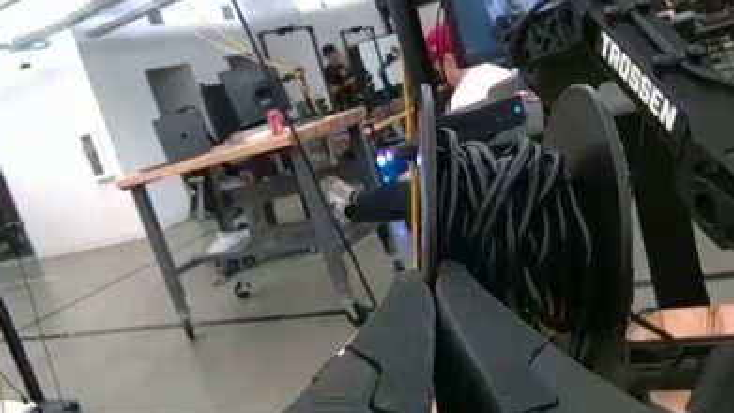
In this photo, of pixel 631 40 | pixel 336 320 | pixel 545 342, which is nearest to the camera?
pixel 545 342

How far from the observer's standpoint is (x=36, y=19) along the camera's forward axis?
5436 millimetres

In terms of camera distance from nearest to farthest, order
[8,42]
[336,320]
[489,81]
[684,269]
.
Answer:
[684,269], [489,81], [336,320], [8,42]

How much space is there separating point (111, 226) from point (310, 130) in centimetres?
365.1

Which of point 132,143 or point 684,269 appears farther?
point 132,143

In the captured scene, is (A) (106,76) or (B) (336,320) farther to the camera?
(A) (106,76)

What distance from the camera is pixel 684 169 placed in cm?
34.3

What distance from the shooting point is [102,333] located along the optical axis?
3872mm

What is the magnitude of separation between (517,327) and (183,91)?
243.65 inches

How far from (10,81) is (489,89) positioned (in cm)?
577.1

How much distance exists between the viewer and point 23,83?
5643 millimetres

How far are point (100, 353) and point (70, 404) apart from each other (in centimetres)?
70.9

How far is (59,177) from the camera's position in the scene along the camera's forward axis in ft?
18.932

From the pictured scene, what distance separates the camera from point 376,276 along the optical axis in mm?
3296

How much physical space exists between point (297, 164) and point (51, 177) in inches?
154.02

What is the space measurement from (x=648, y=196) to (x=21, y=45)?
595.6cm

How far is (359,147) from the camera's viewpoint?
11.223ft

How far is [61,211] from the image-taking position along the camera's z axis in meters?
5.821

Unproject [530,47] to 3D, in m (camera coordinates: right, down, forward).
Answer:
(0.135, -0.131, 0.497)

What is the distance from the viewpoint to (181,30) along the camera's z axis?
229.41 inches

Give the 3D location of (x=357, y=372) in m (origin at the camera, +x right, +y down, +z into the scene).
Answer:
(-0.001, 0.018, 0.067)

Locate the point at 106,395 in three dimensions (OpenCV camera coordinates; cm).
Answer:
(-123.8, 89.5, 292.7)

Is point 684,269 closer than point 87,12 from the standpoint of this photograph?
Yes
